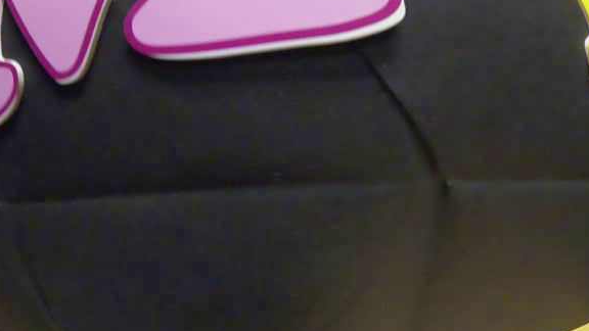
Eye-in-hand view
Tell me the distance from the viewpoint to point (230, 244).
0.191 metres
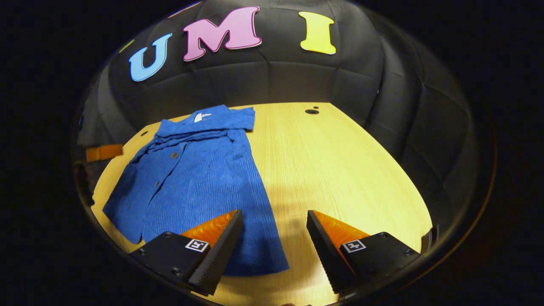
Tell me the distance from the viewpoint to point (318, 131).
0.362 metres
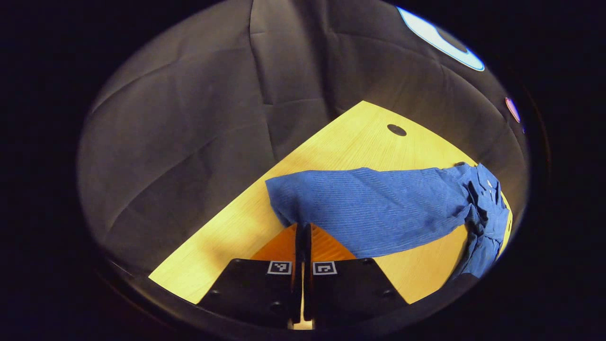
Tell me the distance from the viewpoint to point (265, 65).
0.363 metres
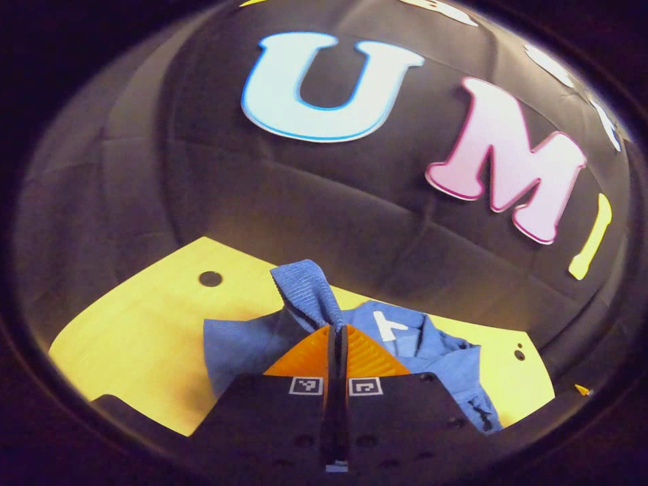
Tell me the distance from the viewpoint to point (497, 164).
0.278 metres
